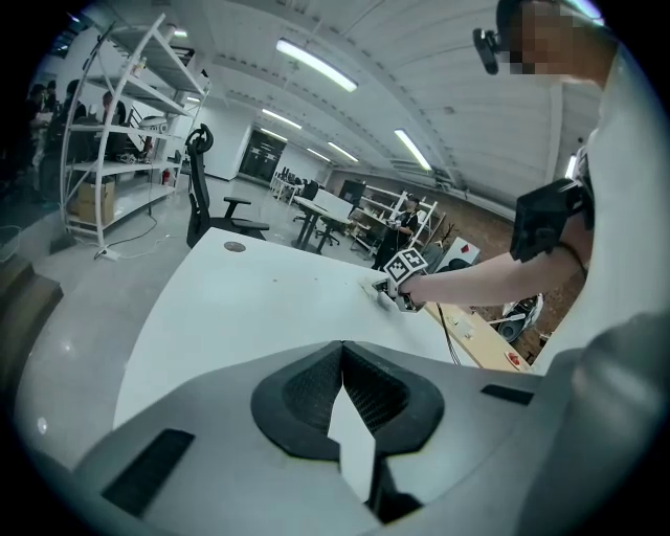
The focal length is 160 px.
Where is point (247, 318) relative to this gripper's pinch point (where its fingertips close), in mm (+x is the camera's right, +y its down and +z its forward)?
(-155, 32, 117)

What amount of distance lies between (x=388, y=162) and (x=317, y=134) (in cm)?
249.5

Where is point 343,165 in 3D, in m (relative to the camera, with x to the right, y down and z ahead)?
(0.185, -3.808, 5.471)

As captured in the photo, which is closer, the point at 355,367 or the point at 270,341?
the point at 355,367

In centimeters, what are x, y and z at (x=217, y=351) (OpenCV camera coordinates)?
(-15.6, 11.0, 15.9)

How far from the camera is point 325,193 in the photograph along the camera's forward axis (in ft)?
7.30

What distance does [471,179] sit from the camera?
104.35 inches

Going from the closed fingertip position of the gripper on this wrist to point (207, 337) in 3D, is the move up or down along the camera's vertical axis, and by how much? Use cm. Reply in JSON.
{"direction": "down", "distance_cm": 4.3}

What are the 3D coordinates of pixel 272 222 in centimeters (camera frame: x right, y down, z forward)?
(-139.9, -91.0, 314.0)

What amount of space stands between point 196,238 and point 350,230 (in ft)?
14.22

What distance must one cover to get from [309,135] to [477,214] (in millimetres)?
5723

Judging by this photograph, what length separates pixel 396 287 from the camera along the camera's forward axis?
15.60 inches

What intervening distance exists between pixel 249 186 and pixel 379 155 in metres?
4.79

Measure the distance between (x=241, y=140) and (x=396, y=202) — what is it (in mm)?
5622

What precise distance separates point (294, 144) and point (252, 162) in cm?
180.1

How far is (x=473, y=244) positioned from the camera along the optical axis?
293.7 centimetres

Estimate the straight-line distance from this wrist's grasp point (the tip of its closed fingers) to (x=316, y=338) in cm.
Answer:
17.4

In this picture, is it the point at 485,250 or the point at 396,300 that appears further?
the point at 485,250

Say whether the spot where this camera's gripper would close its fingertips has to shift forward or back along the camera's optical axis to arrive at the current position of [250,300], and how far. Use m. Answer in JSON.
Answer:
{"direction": "forward", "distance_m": 0.151}

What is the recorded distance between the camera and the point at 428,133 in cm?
202.0

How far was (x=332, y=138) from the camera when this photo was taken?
175.49 inches

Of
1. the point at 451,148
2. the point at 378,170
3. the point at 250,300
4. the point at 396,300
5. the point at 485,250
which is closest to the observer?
the point at 250,300

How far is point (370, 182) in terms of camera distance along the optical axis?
18.531 ft

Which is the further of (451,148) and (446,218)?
(446,218)

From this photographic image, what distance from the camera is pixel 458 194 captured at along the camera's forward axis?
10.133ft

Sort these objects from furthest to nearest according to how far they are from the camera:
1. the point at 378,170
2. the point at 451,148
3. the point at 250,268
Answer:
the point at 378,170 → the point at 451,148 → the point at 250,268

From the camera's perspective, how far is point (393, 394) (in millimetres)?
60
